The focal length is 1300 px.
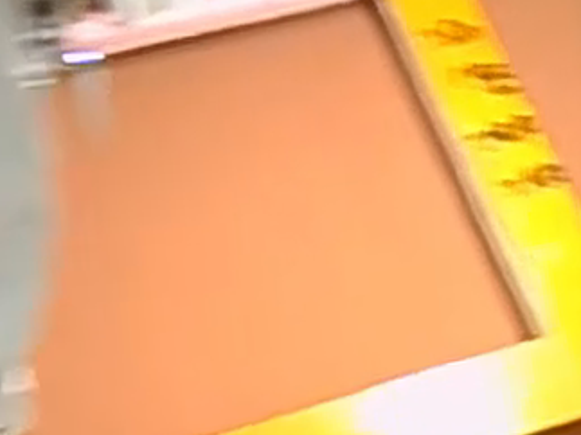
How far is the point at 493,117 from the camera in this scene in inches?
15.57

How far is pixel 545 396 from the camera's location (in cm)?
35.6

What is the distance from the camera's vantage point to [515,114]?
0.395 metres

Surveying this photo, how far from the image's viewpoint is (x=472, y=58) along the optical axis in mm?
409

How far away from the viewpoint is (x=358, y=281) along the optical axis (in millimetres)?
398

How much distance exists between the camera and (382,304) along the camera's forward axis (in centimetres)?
39.4

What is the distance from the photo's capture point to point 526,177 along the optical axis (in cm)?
38.4

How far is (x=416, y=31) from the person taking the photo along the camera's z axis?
0.417 metres

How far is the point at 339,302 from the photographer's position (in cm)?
39.6
